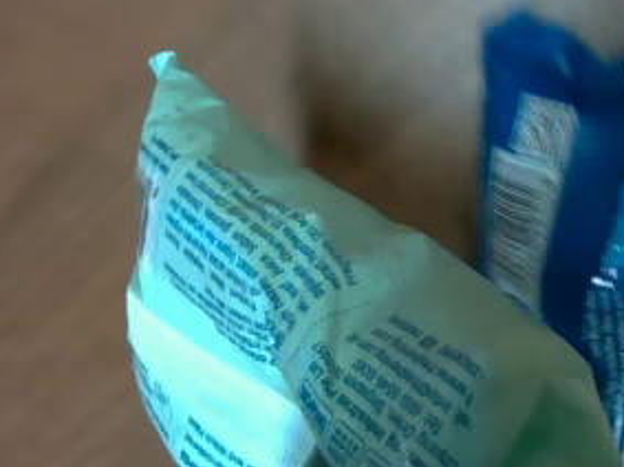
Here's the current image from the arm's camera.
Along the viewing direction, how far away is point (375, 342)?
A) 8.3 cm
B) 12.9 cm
A)
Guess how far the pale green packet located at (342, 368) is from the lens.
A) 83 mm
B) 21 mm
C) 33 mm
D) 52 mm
A)
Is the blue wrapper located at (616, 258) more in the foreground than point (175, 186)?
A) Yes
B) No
B)
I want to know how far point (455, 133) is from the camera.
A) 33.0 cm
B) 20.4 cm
B)
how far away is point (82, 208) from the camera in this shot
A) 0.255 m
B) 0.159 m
A)
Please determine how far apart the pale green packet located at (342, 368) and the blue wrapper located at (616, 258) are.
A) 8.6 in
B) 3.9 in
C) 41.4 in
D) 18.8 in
B)
